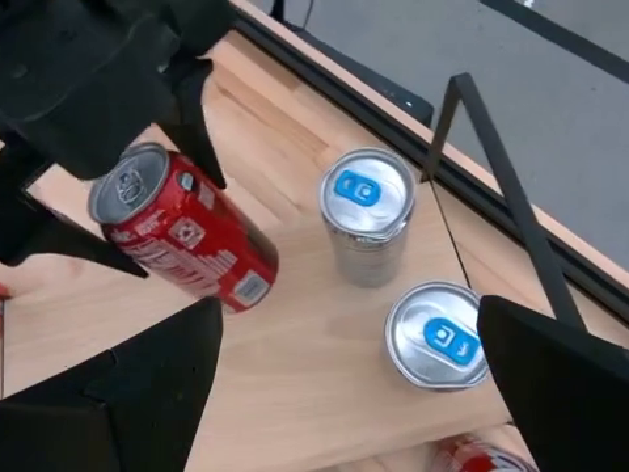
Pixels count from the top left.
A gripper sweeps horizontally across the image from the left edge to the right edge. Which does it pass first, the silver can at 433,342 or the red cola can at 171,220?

The red cola can

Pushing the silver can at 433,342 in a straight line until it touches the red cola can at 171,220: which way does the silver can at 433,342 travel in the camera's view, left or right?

Left

